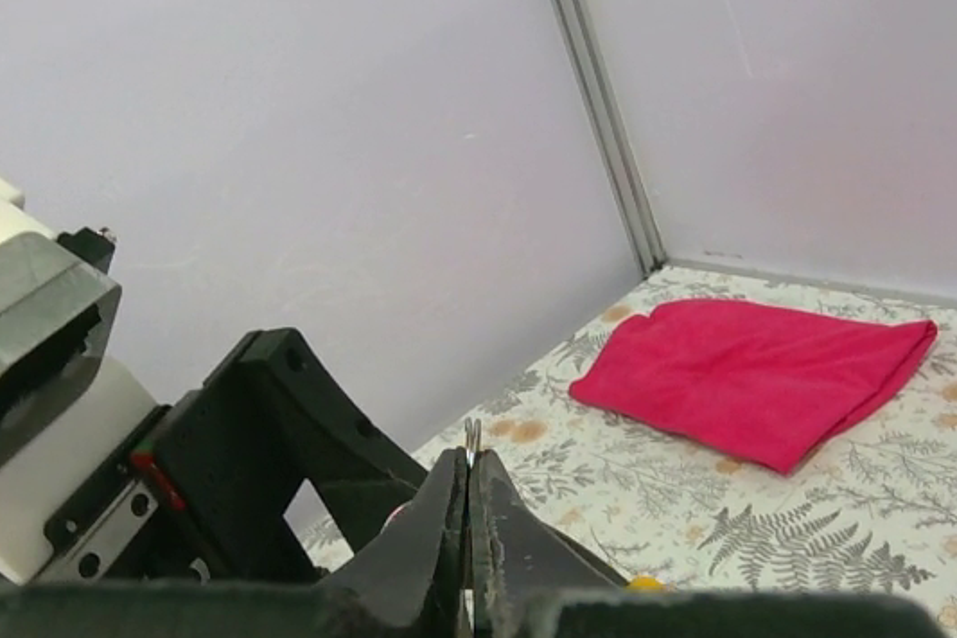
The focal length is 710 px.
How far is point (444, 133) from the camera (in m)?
0.845
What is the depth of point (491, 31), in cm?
84.3
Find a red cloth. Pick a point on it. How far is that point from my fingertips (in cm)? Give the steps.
Where the fingertips would meet: at (471, 466), depth ≈ 14.9 cm
Red cloth: at (753, 380), depth ≈ 67.1 cm
Forward = object depth - fingertip depth = 67.1 - 14.9 = 52.2 cm
Right of the fingertips ≈ 26.7 cm
Down from the fingertips ≈ -1.7 cm
Straight-line distance = √(forward² + right² + down²) = √(52.2² + 26.7² + (-1.7)²) = 58.7 cm
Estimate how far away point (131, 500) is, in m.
0.186
